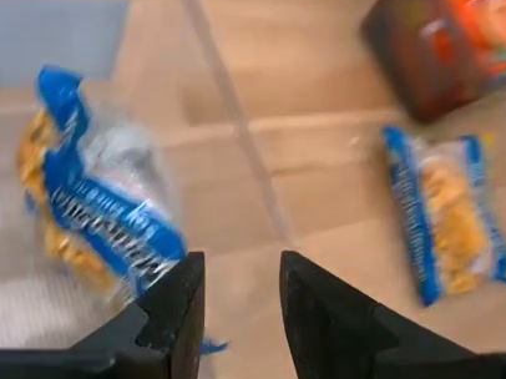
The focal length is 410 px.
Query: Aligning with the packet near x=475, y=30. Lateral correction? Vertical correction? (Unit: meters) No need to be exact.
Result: 0.20 m to the right and 0.07 m up
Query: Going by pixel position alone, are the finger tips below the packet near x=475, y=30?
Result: yes
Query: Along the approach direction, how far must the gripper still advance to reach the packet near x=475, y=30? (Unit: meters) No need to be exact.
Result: ~0.23 m
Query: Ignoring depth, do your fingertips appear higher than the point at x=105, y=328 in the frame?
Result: yes
